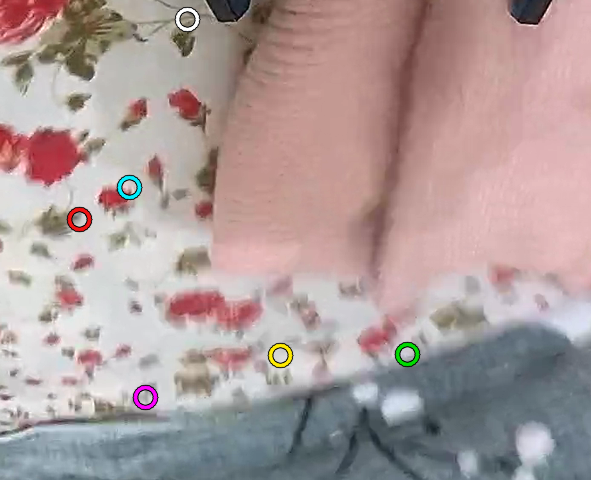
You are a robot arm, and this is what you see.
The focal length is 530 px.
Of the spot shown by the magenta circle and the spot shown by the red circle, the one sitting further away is the spot shown by the magenta circle.
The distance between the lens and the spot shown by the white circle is 11.4 cm.
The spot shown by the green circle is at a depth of 27.1 cm.
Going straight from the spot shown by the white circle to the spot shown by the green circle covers 21.1 cm.
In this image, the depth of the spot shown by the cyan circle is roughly 15.3 cm.
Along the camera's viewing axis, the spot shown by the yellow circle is 24.8 cm out.
